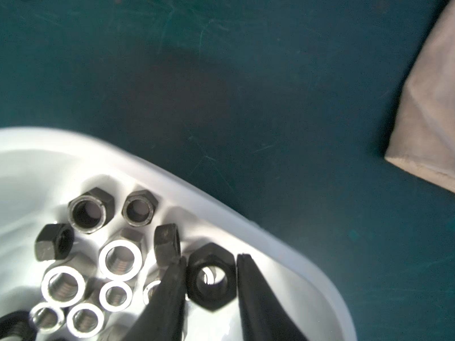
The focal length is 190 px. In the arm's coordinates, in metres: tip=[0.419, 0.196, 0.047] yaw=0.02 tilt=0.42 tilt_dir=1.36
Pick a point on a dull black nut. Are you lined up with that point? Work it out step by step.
Dull black nut: pixel (165, 236)
Going straight down, the gripper lands at: (216, 277)
Gap right in the image ≈ -0.027 m
Gap up in the image ≈ 0.014 m
Image right, in the arm's axes = (cos(yaw), sin(yaw)) = (cos(0.02), sin(0.02)) = (1.000, 0.020)
Image up, in the arm's axes = (-sin(yaw), cos(yaw)) = (-0.020, 1.000)
Move = gap right × image right + gap up × image up = -0.027 × (1.000, 0.020) + 0.014 × (-0.020, 1.000) = (-0.027, 0.013) m
Goal = tip + move = (0.419, 0.196) + (-0.027, 0.013) = (0.392, 0.209) m
Distance to move = √((-0.027)² + 0.013²) = 0.030 m
Lined up (within 0.02 m)? 0.030 ≥ 0.02, so no
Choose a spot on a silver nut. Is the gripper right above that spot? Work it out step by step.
Silver nut: pixel (120, 257)
Going straight down, the gripper lands at: (216, 277)
Gap right in the image ≈ -0.056 m
Gap up in the image ≈ -0.003 m
Image right, in the arm's axes = (cos(yaw), sin(yaw)) = (cos(0.02), sin(0.02)) = (1.000, 0.020)
Image up, in the arm's axes = (-sin(yaw), cos(yaw)) = (-0.020, 1.000)
Move = gap right × image right + gap up × image up = -0.056 × (1.000, 0.020) + (-0.003) × (-0.020, 1.000) = (-0.056, -0.004) m
Goal = tip + move = (0.419, 0.196) + (-0.056, -0.004) = (0.363, 0.192) m
Distance to move = √((-0.056)² + (-0.004)²) = 0.056 m
Lined up (within 0.02 m)? 0.056 ≥ 0.02, so no
